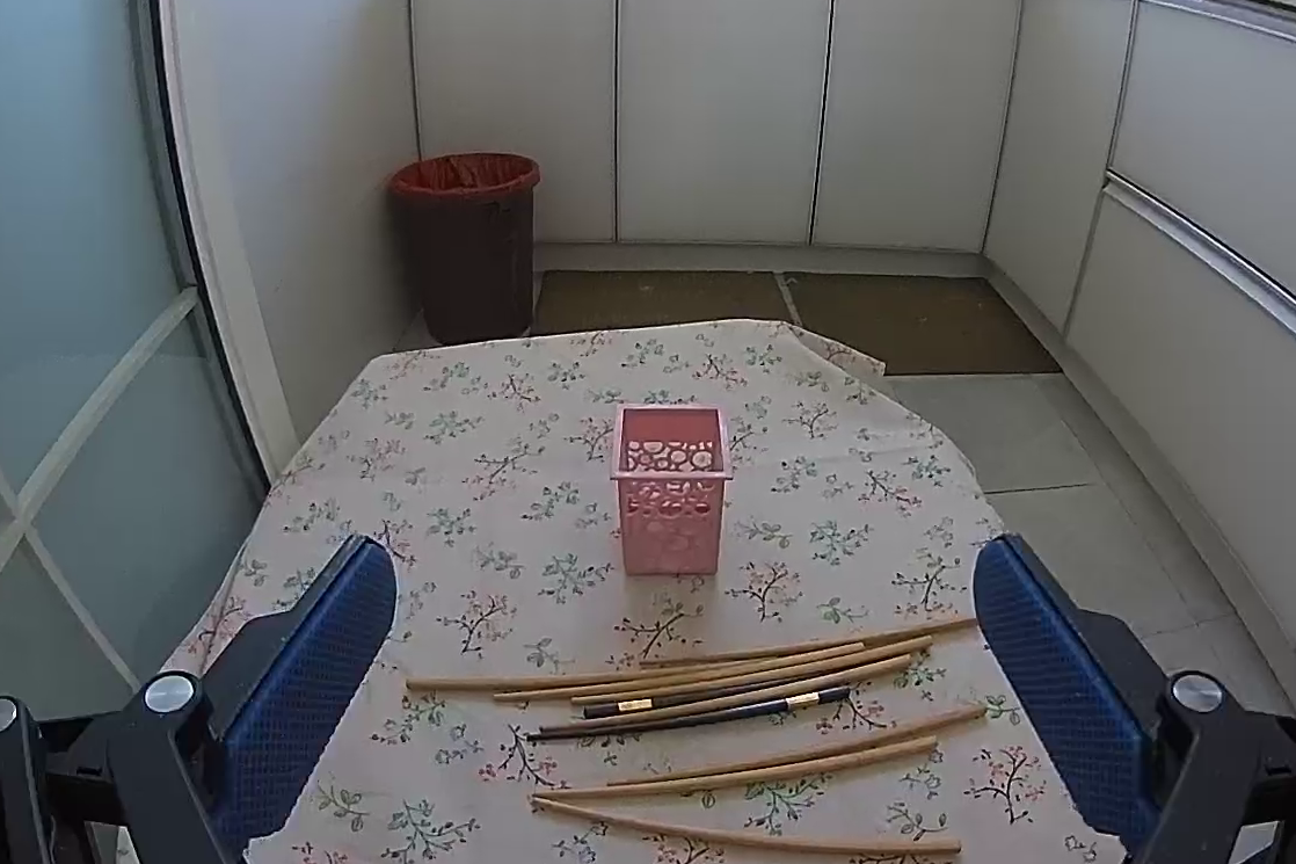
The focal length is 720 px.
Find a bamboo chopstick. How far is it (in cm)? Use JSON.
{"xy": [575, 810], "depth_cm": 33.4}
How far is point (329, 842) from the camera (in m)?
0.293
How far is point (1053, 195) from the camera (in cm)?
120.5
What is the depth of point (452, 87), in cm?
127.7
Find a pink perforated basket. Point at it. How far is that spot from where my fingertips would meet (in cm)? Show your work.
Where the fingertips would meet: pixel (687, 533), depth ≈ 13.1 cm
Pink perforated basket: pixel (672, 476), depth ≈ 44.8 cm
Forward = object depth - fingertip depth = 44.8 - 13.1 = 31.7 cm
Right of the fingertips ≈ -1.0 cm
Down from the fingertips ≈ 4.6 cm
Straight-line distance = √(forward² + right² + down²) = √(31.7² + (-1.0)² + 4.6²) = 32.0 cm
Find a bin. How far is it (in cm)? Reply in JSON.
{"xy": [466, 208], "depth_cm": 111.0}
